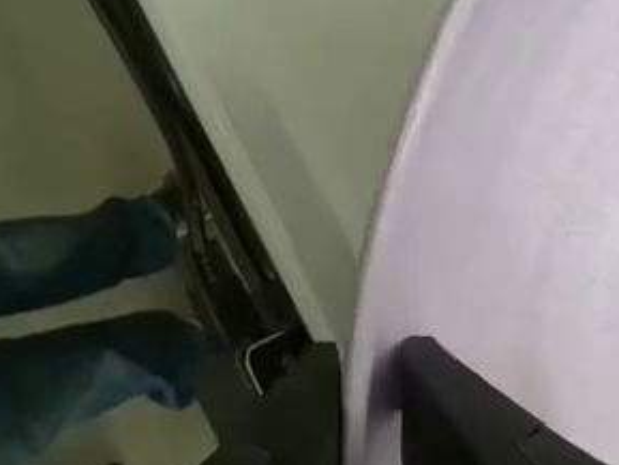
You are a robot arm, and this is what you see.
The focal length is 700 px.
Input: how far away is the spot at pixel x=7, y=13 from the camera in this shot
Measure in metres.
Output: Depth: 1.423 m.
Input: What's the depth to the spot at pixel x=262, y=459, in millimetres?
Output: Looks like 65 mm.
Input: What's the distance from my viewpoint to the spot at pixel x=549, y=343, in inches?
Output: It's about 4.5 in away.
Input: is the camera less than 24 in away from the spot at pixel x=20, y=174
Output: No.
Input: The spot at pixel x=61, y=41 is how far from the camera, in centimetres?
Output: Somewhere near 137.0 cm.
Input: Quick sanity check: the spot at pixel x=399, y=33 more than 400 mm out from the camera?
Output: No.
